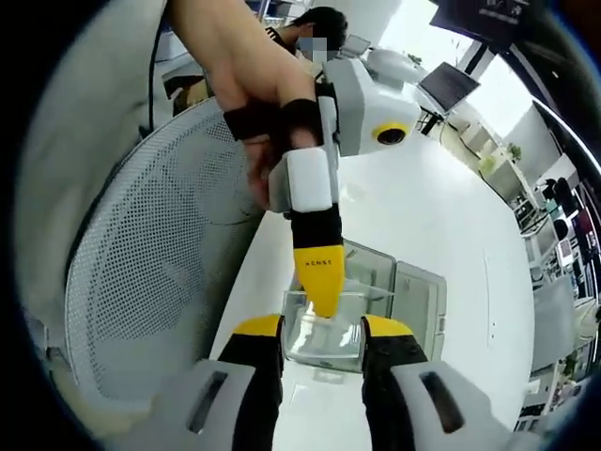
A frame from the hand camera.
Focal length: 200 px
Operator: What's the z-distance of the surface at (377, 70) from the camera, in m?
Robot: 0.095 m.
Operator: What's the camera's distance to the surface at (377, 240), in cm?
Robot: 33.0 cm.
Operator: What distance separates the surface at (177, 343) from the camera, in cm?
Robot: 16.4 cm.
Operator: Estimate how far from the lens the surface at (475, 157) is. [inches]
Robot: 123.6 in.
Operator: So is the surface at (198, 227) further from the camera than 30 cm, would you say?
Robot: No.
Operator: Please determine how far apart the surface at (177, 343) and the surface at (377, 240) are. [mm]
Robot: 341 mm.
